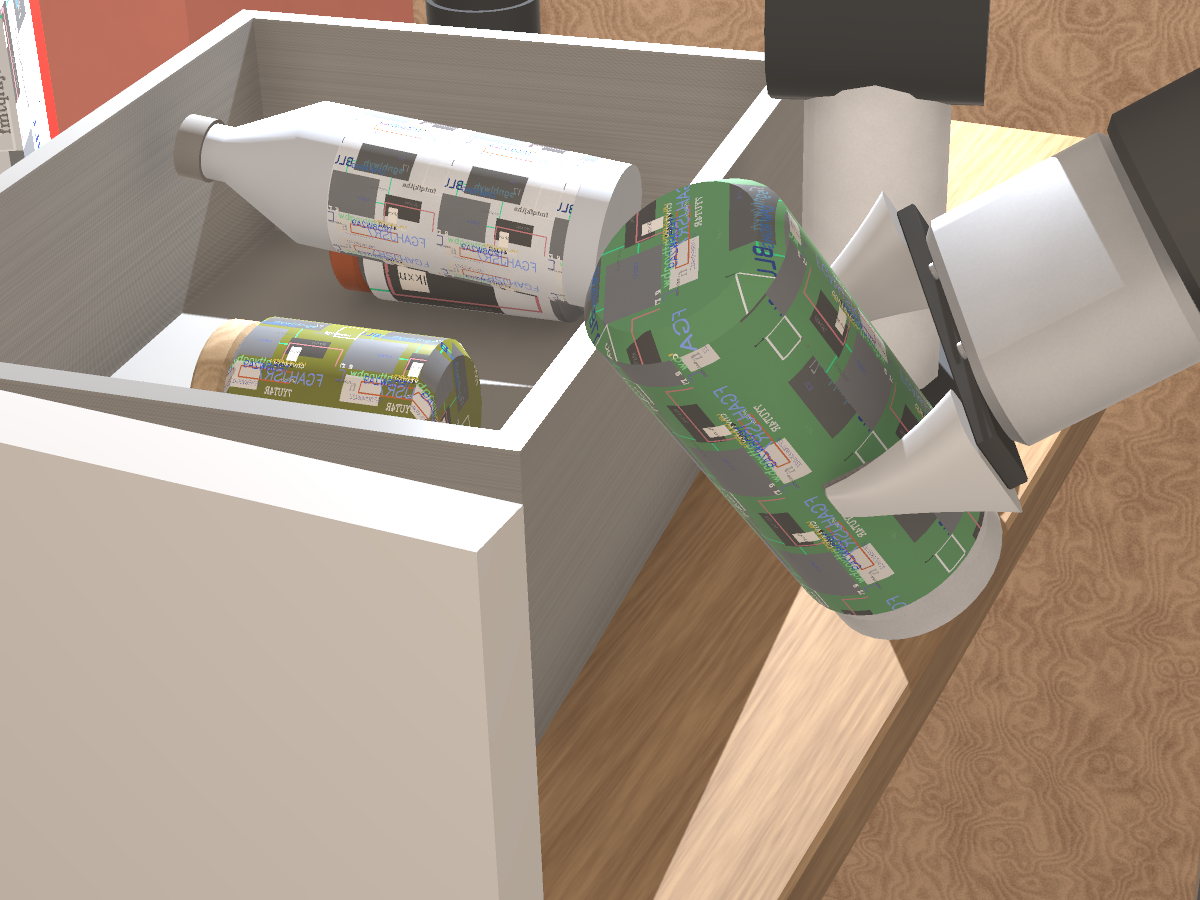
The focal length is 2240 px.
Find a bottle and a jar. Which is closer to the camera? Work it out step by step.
Bottle: pixel (422, 194), depth ≈ 99.0 cm
Jar: pixel (781, 399), depth ≈ 59.2 cm
Comparison: 59.2 < 99.0
Answer: jar
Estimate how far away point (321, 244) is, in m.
1.026
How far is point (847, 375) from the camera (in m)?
0.602
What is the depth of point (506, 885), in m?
0.483
